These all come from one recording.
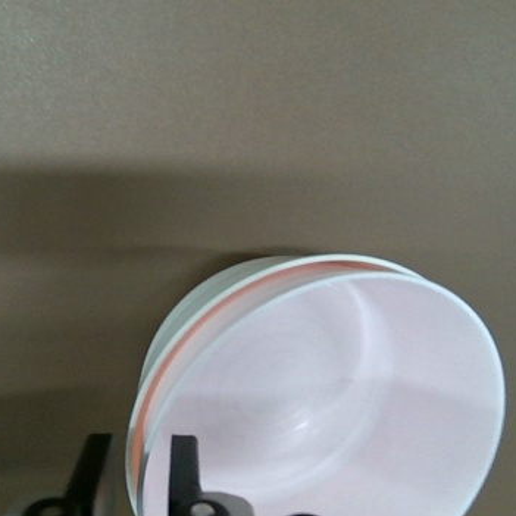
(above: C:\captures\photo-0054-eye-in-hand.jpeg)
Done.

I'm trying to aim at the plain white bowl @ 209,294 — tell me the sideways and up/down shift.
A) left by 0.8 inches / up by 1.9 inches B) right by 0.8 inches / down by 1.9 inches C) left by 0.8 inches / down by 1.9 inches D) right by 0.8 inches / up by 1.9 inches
D)
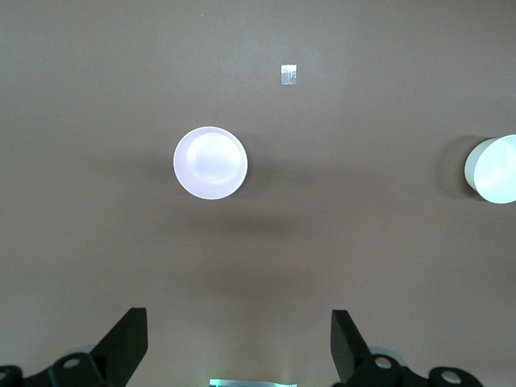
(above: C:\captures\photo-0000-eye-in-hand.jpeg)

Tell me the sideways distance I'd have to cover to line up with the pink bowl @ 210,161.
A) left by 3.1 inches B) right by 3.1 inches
A)
